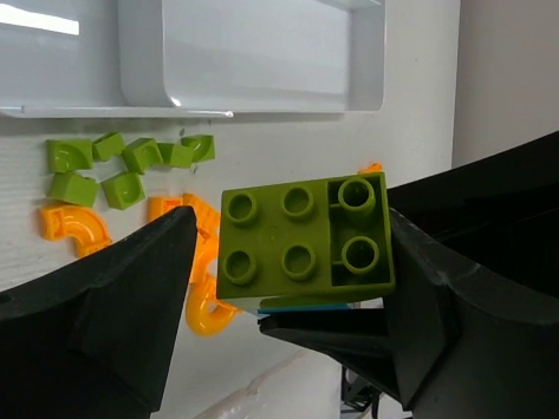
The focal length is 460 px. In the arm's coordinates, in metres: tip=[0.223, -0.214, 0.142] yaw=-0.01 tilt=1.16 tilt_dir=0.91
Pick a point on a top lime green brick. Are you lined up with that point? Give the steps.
Top lime green brick: pixel (304, 237)
Where the gripper would land if lowered vertically: (80, 190)
Gap right in the image ~ -0.019 m (measured parallel to the ground, though from here the point appears right of the landing spot)
Gap up in the image ~ 0.000 m
Image right, in the arm's axes = (cos(yaw), sin(yaw)) = (cos(-0.01), sin(-0.01)) = (1.000, -0.010)
Image up, in the arm's axes = (-sin(yaw), cos(yaw)) = (0.010, 1.000)
Move = gap right * image right + gap up * image up = -0.019 * (1.000, -0.010) + 0.000 * (0.010, 1.000) = (-0.019, 0.000) m
Target = tip + move = (0.223, -0.214) + (-0.019, 0.000) = (0.204, -0.214) m
Distance to move = sqrt((-0.019)**2 + 0.000**2) = 0.019 m
Lined up (within 0.02 m)? 0.019 < 0.02, so yes
